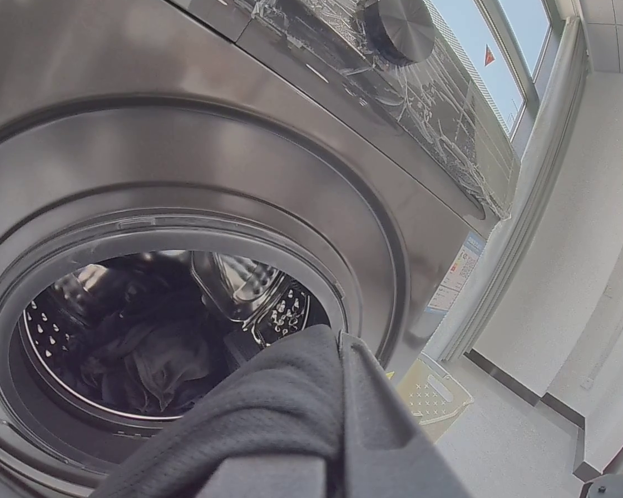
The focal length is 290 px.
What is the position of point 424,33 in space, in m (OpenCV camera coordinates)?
(0.080, -0.148, 0.156)

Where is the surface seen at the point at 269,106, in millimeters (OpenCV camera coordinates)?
(-25, -82, 153)

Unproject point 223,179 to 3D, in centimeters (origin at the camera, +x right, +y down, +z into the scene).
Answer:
(-5.5, -4.2, 17.0)

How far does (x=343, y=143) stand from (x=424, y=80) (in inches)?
3.39

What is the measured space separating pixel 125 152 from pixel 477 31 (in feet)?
5.764

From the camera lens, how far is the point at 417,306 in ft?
1.069

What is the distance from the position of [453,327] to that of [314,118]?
1.926 m

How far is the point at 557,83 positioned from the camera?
1340mm

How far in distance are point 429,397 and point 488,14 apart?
1795 mm

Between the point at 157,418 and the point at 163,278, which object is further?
the point at 163,278

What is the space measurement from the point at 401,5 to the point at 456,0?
1.450 metres

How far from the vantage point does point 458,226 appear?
29.6cm

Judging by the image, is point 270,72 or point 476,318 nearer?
point 270,72

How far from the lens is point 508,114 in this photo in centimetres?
157.9

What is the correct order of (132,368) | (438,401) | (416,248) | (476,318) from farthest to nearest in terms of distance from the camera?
(476,318) → (438,401) → (132,368) → (416,248)

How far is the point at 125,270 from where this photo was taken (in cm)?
43.7

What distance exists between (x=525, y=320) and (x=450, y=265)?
2204 millimetres

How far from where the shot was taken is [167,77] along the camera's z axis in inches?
4.78

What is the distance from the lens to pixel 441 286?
333 mm

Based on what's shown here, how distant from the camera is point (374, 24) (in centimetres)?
14.0

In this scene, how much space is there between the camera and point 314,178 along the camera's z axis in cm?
19.5

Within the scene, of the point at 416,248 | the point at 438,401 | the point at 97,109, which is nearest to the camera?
the point at 97,109
